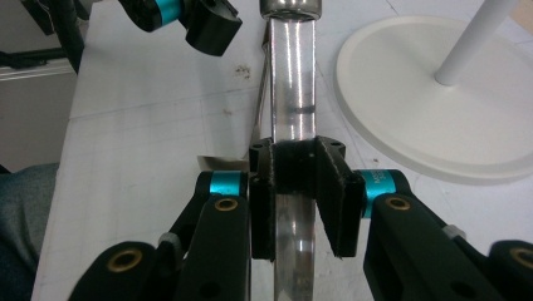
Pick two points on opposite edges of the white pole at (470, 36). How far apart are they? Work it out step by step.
Actual span ≈ 1.8 cm
Opposite edges: (464, 31), (483, 45)
Span in the image = √((483 − 464)² + (45 − 31)²) = 24 px
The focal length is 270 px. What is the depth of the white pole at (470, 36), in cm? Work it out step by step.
Depth = focal length × actual span ÷ span in the image = 270 × 1.8 ÷ 24 = 20.2 cm
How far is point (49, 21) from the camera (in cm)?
131.8
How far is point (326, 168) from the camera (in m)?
0.087
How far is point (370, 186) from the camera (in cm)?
7.5
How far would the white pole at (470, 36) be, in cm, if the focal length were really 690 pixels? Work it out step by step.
Depth = focal length × actual span ÷ span in the image = 690 × 1.8 ÷ 24 = 51.8 cm
